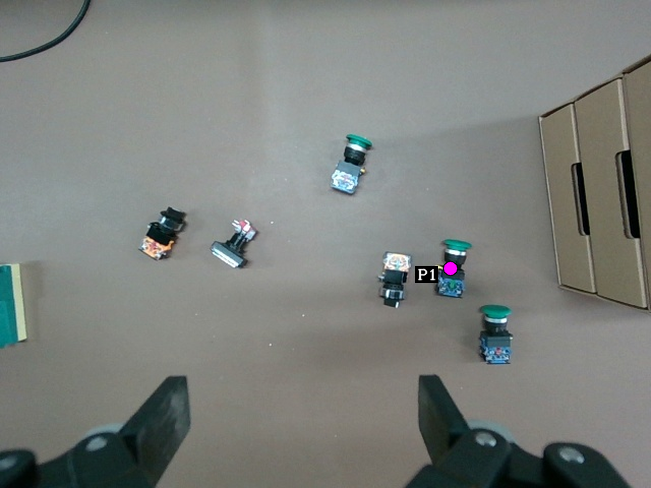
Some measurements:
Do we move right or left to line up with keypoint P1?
Right.
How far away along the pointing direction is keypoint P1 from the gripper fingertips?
Around 389 millimeters.
